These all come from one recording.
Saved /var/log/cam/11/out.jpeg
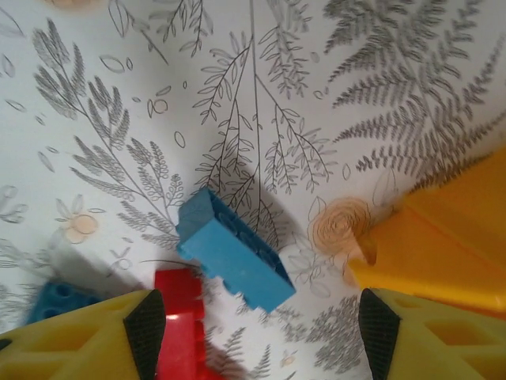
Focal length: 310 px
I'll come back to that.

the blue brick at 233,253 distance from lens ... 135 millimetres.
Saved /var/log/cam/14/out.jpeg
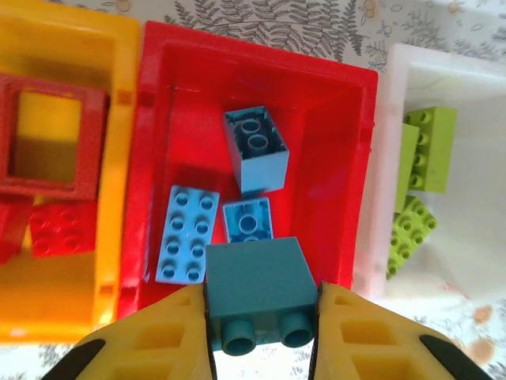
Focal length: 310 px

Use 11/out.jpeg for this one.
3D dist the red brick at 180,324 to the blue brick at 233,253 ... 46 millimetres.
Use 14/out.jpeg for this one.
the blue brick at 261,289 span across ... 31 millimetres.
